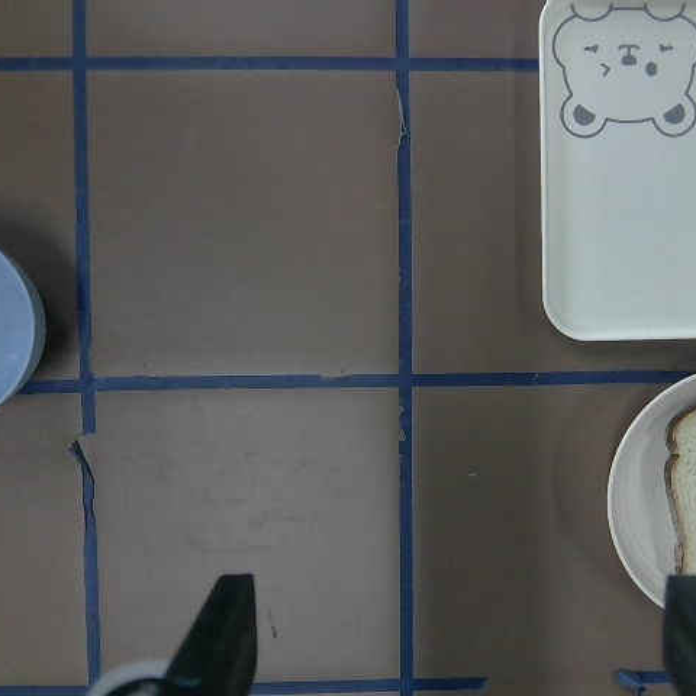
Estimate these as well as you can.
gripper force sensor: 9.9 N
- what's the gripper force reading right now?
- the gripper force sensor reads 9.9 N.
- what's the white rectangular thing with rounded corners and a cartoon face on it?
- it looks like a white tray with a bear drawn on it.
- Is the plate near 638,508 sitting left or right of the fingertips?
- right
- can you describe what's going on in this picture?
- it's a view looking down at a brownish surface marked into a grid with blue lines. there's a white tray with a bear face at the top right, a slice of bread on a round white plate below it, and part of a light blue round dish at the left edge. dark gripper fingers poke in at the bottom.
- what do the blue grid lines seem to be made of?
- they seem to be strips of tape, since some bits are torn and peeling.
